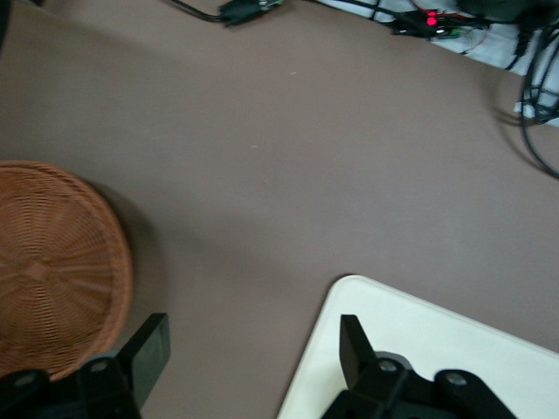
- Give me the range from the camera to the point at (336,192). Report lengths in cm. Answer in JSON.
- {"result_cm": 46.0}
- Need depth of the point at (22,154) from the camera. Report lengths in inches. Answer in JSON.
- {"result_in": 18.9}
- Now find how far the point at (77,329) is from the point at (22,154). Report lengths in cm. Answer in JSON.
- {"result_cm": 25.9}
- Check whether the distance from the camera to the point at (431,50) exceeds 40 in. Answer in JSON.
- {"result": false}
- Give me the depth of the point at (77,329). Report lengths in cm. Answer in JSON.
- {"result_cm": 46.0}
